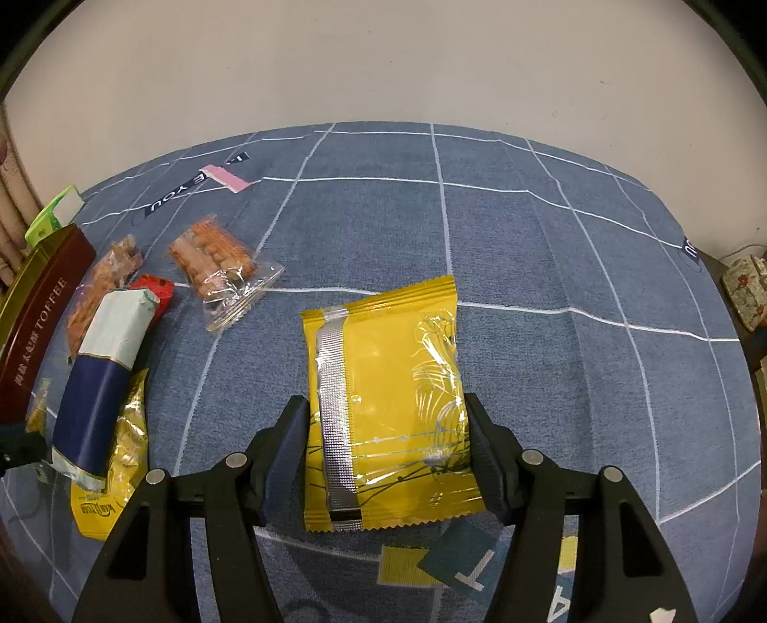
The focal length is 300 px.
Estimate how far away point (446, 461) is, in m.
0.095
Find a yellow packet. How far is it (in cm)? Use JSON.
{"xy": [392, 461], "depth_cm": 9.7}
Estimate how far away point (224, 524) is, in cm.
4.9
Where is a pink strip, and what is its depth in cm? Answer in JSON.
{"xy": [222, 176], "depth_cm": 25.6}
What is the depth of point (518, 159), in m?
0.258
